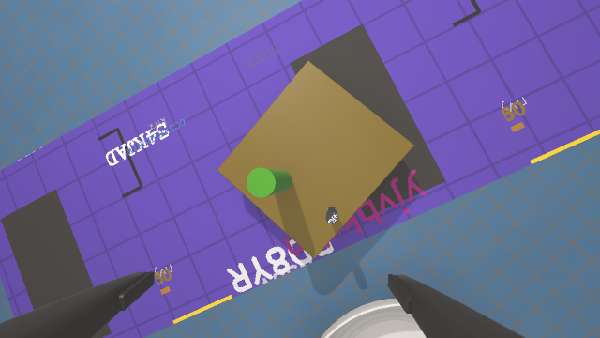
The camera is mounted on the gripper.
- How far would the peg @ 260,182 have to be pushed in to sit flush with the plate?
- 2 inches
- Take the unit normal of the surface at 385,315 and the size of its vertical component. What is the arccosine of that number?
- 32 deg
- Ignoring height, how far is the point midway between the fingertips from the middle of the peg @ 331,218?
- 1 inch
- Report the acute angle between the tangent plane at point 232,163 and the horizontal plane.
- 0 deg
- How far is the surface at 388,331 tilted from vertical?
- 90 deg
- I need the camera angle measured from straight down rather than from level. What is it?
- 8 deg
